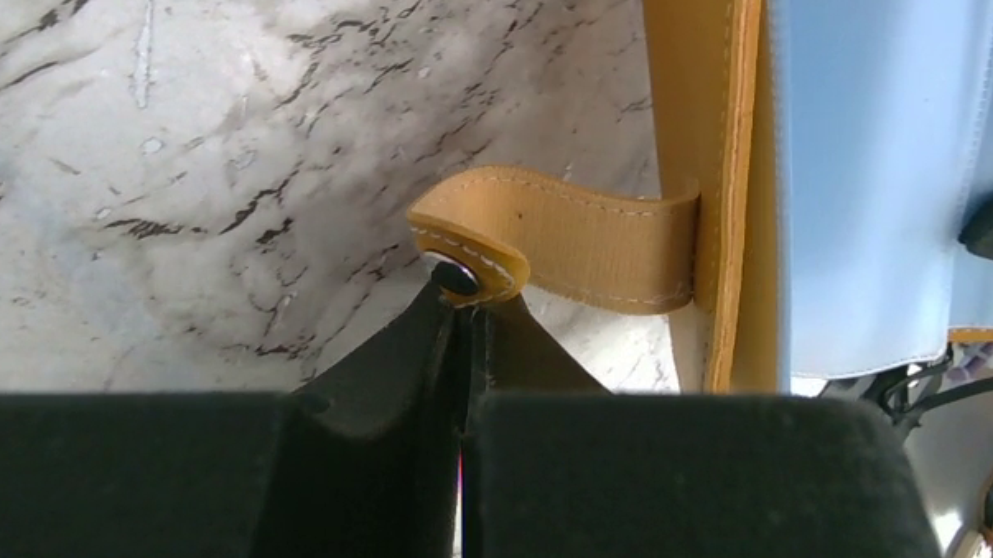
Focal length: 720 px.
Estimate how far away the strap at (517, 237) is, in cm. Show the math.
Physical size ≈ 5.3 cm
Endpoints: (413, 231), (692, 247)
Apparent size = √((692 - 413)² + (247 - 231)²) = 279 px
Depth = focal length · physical size / apparent size = 720 · 5.3 / 279 = 13.7 cm
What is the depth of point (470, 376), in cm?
8.7
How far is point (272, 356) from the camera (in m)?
0.129
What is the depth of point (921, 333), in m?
0.150
